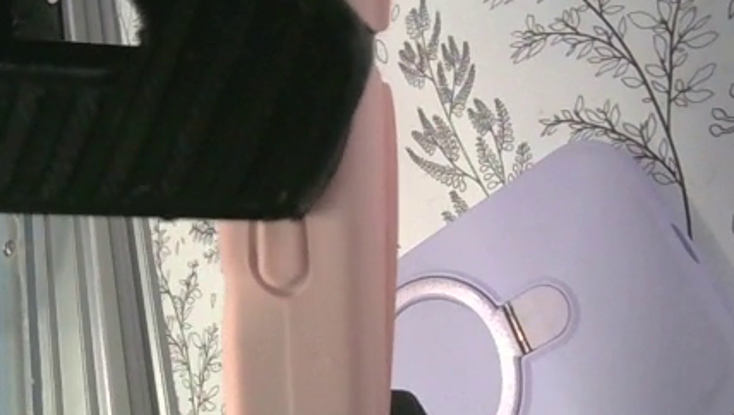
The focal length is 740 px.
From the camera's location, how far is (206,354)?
29.4 cm

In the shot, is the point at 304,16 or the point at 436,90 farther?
the point at 436,90

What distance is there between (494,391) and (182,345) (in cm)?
15.2

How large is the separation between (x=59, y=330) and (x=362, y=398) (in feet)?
1.133

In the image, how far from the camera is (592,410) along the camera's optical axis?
186mm

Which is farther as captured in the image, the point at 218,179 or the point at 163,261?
the point at 163,261

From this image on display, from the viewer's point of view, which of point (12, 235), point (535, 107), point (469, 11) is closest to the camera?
point (535, 107)

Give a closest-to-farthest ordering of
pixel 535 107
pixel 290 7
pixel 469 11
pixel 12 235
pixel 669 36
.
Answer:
pixel 290 7, pixel 669 36, pixel 535 107, pixel 469 11, pixel 12 235

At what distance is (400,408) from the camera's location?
87mm

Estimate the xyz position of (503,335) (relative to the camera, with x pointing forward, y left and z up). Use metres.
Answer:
(0.202, -0.036, -0.034)

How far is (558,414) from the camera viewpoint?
0.190 m

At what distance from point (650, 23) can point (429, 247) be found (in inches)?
3.46

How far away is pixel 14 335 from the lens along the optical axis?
15.58 inches

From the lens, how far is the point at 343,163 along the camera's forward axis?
6.0 cm

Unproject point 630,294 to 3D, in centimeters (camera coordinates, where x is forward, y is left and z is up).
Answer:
(18.7, -6.4, -2.1)

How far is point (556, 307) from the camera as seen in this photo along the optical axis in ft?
0.635

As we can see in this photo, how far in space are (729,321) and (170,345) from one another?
0.216 meters

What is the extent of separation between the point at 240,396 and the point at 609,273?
14.6cm

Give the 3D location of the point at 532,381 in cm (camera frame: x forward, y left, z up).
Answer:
(19.6, -4.2, -4.5)

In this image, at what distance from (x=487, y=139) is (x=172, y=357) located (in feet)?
0.541

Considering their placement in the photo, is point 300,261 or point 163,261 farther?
point 163,261

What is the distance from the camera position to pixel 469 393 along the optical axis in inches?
8.11

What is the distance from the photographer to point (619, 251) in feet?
0.622
